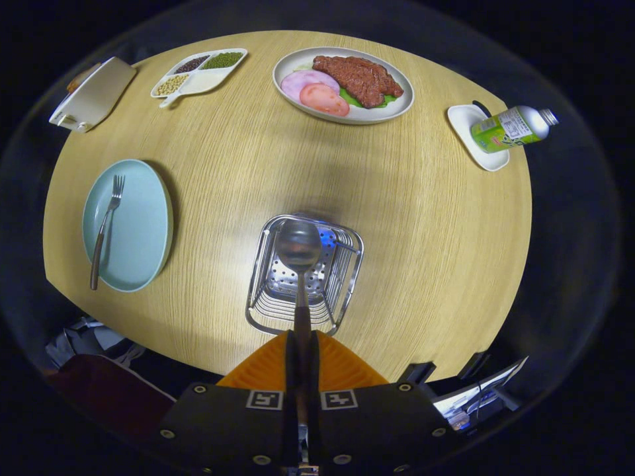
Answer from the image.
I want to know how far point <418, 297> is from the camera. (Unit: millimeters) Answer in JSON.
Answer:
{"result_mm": 262}
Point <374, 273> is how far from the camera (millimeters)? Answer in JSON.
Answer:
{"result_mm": 256}
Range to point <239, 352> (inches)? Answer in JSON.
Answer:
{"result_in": 10}
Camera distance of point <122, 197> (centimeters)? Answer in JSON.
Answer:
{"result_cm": 22}
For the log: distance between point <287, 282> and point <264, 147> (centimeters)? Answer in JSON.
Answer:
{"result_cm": 19}
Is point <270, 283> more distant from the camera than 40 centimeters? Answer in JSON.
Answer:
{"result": false}
